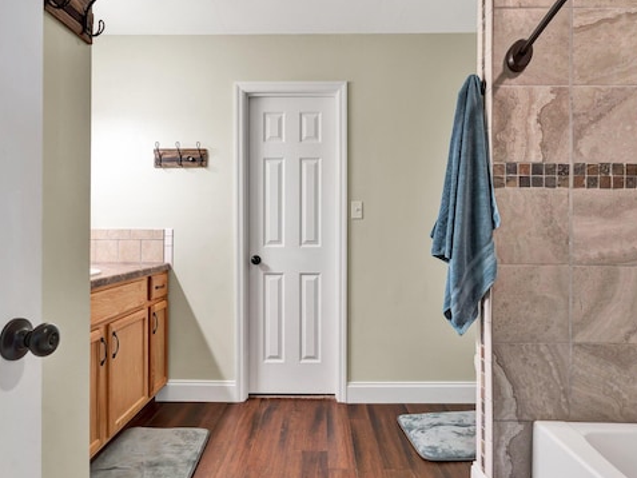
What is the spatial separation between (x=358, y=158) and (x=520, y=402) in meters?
1.75

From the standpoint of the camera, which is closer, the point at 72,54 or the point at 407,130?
the point at 72,54

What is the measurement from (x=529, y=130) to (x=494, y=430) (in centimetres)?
112

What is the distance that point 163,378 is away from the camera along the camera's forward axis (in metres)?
2.81

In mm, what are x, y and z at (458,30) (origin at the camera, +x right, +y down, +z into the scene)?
(908, -1355, 2838)

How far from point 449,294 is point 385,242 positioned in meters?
1.17

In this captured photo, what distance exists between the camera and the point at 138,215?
289cm

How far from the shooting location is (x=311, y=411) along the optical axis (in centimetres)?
273

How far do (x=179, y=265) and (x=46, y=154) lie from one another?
1923mm

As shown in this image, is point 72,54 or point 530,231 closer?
point 72,54

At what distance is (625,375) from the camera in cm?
162

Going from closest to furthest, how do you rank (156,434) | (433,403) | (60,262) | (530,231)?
(60,262) < (530,231) < (156,434) < (433,403)

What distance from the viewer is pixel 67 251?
1.11 metres

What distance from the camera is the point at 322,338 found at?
2.97 m

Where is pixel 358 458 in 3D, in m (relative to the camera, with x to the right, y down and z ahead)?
(0.20, 1.07, 2.16)

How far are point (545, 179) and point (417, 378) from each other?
170 cm

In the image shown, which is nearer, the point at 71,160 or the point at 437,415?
the point at 71,160

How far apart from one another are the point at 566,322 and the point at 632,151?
675 millimetres

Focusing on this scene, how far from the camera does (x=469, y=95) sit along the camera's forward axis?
1.69m

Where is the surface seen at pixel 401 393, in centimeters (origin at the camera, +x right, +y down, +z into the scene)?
(54, 100, 287)

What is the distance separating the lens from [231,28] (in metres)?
2.80

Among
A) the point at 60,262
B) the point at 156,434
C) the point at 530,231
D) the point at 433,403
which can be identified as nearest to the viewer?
the point at 60,262

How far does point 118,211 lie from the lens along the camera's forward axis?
2896 mm
